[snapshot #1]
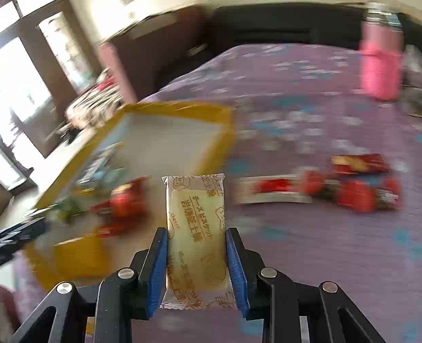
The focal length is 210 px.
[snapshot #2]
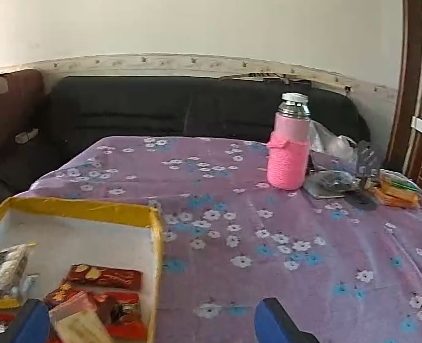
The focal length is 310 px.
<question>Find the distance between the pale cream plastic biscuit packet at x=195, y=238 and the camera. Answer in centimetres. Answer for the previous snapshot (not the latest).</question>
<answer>10.2</answer>
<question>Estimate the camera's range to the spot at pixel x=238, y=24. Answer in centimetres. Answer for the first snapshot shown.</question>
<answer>129.0</answer>
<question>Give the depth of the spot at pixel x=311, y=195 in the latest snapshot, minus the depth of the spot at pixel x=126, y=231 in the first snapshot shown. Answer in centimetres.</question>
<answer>36.8</answer>
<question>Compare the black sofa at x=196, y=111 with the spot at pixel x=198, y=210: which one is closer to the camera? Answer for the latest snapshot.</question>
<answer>spot at pixel x=198, y=210</answer>
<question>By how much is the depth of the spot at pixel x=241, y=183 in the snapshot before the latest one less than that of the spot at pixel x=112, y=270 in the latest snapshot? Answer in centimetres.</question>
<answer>8.0</answer>
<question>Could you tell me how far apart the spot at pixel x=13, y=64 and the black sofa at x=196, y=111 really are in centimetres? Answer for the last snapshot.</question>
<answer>127.1</answer>
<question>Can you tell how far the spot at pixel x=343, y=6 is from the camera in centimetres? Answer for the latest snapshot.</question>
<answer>155.1</answer>
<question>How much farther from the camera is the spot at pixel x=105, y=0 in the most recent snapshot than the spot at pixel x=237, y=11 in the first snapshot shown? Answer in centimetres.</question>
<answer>34.1</answer>
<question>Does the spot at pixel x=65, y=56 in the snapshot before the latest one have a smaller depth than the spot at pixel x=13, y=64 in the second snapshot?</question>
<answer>no</answer>
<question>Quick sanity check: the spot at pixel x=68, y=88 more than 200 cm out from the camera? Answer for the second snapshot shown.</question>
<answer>no</answer>
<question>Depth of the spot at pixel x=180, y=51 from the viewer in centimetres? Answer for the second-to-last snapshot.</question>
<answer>140.8</answer>
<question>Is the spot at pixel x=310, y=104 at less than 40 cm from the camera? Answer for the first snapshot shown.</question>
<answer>yes</answer>
